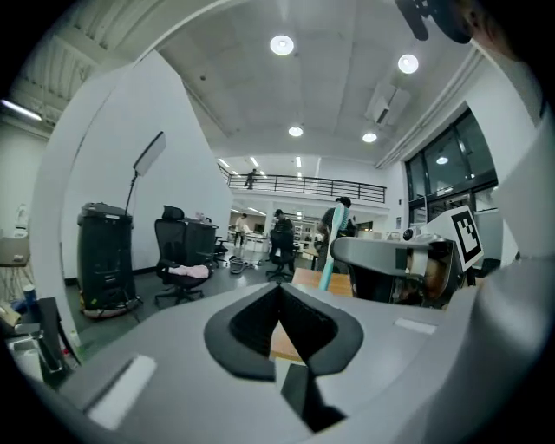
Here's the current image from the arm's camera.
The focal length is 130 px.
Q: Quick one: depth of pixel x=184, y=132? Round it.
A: 192 cm
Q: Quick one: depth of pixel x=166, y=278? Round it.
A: 108 cm
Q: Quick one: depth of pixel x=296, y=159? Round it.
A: 732 cm
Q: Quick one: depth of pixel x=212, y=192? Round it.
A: 318 cm
